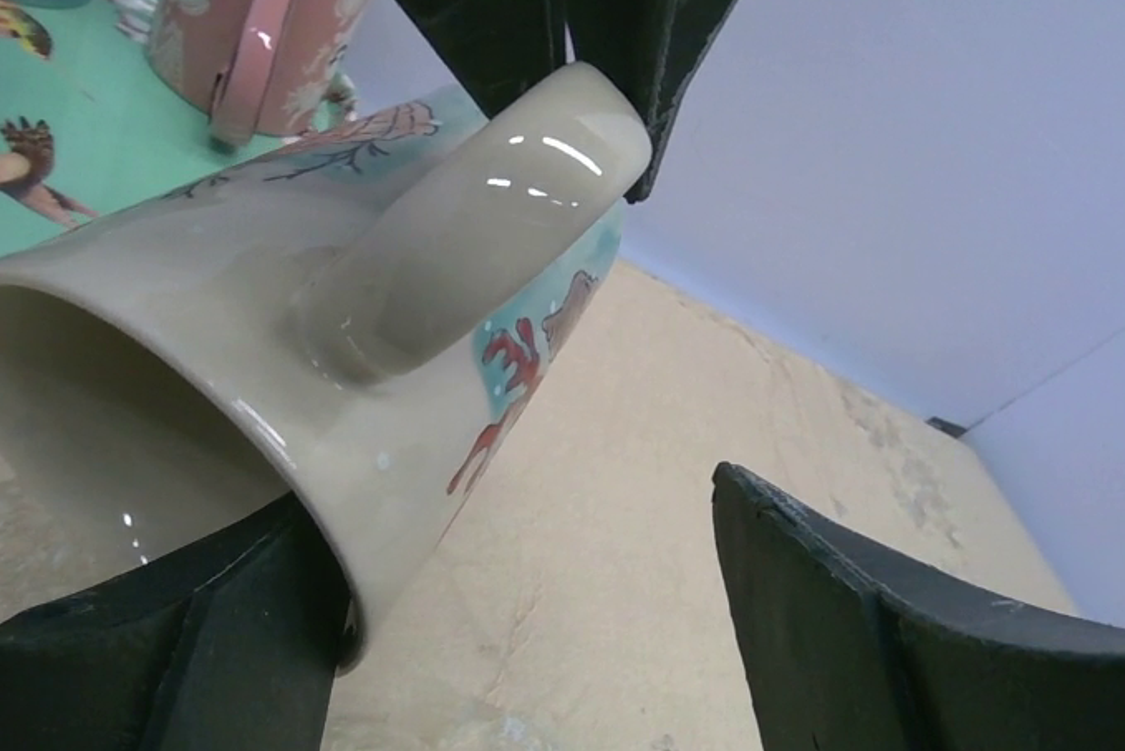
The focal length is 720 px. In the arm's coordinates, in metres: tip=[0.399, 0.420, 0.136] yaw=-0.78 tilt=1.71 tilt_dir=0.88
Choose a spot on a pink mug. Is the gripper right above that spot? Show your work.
Pink mug: pixel (252, 52)
Where the gripper would land: (330, 747)
Gap right in the picture ≈ -0.126 m
Gap up in the picture ≈ 0.230 m
Picture right, in the arm's axes = (cos(yaw), sin(yaw)) = (cos(-0.78), sin(-0.78)) = (0.711, -0.703)
Picture up, in the arm's axes = (-sin(yaw), cos(yaw)) = (0.703, 0.711)
Move = gap right × picture right + gap up × picture up = -0.126 × (0.711, -0.703) + 0.230 × (0.703, 0.711) = (0.072, 0.252) m
New position = tip + move = (0.399, 0.420) + (0.072, 0.252) = (0.471, 0.672) m
Length of the move = √(0.072² + 0.252²) = 0.262 m
Lined up (within 0.02 m)? 0.262 ≥ 0.02, so no
